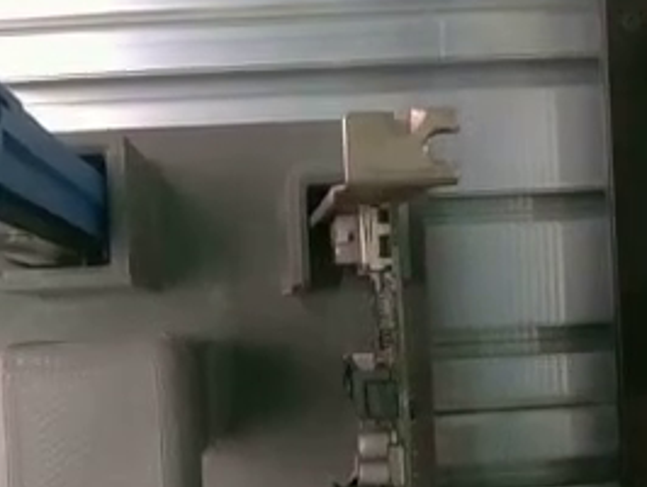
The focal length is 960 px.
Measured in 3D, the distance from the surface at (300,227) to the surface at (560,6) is one hundred fourteen millimetres.
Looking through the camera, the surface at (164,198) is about two hundred eighty millimetres away.
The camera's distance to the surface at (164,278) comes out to two hundred seventy-seven millimetres.
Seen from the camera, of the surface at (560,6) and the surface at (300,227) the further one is the surface at (560,6).
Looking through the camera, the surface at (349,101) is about two hundred eighty-nine millimetres away.
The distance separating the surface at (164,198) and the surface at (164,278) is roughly twenty-three millimetres.
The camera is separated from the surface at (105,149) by two hundred forty-one millimetres.
